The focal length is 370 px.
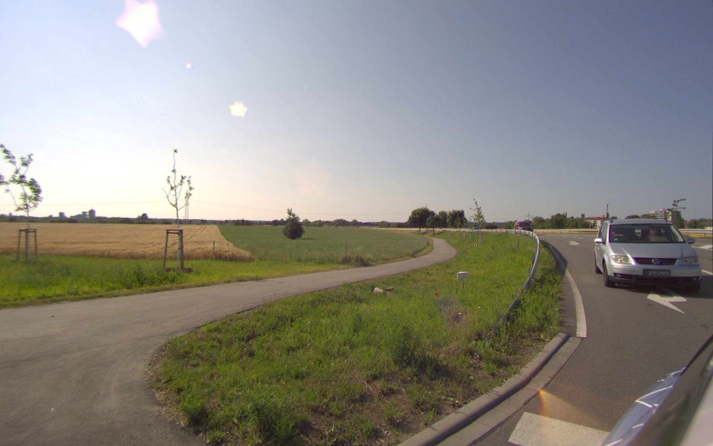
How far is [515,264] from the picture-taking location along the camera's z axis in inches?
496

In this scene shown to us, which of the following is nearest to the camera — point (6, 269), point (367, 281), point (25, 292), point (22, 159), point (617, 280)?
point (617, 280)

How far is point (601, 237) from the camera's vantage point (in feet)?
31.6

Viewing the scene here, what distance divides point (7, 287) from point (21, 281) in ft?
1.33

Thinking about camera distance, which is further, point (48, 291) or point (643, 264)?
point (48, 291)

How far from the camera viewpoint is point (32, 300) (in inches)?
345

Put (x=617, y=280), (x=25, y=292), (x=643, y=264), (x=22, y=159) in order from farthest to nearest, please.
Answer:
(x=22, y=159) > (x=25, y=292) > (x=617, y=280) > (x=643, y=264)

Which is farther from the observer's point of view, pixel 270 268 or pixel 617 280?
pixel 270 268

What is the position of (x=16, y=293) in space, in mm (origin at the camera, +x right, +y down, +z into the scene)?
(-8418, 1800, 9255)

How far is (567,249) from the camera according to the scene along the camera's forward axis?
19320 millimetres

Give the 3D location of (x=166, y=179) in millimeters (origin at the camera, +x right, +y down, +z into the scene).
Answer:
(-7791, -1590, 15525)

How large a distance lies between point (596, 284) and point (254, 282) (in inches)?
383

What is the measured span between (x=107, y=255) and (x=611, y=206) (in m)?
64.9

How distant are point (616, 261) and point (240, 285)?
9.95 metres

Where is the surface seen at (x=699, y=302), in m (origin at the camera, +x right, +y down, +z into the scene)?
(6.56, 1.52, 6.96)

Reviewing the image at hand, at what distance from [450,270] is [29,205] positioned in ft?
71.0

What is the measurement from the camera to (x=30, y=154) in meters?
18.7

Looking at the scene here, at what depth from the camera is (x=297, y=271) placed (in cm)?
1591

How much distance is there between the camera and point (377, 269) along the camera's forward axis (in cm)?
1844

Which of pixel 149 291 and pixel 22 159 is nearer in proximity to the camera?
pixel 149 291

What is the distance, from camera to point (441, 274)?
55.5 feet

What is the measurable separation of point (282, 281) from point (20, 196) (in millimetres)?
16541

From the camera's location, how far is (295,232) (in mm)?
78915
